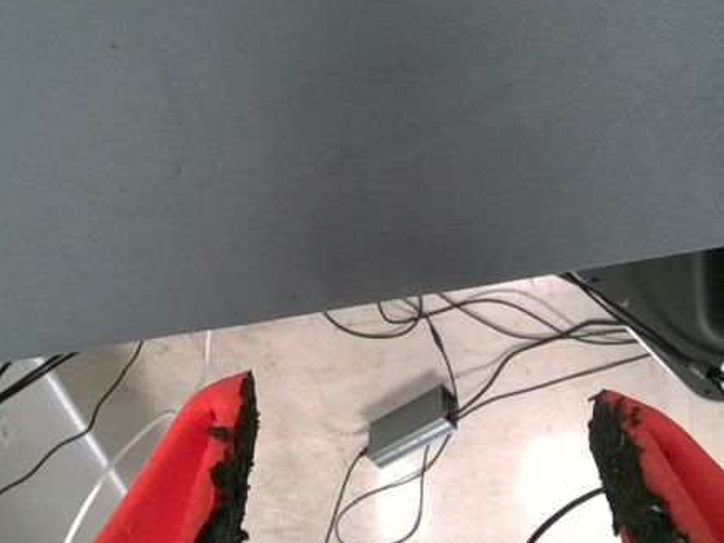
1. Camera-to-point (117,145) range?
20.9 cm
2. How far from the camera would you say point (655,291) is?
92.4 cm
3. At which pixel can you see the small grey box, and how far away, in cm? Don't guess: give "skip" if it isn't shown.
(407,425), 151.0 cm
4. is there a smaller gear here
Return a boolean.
false
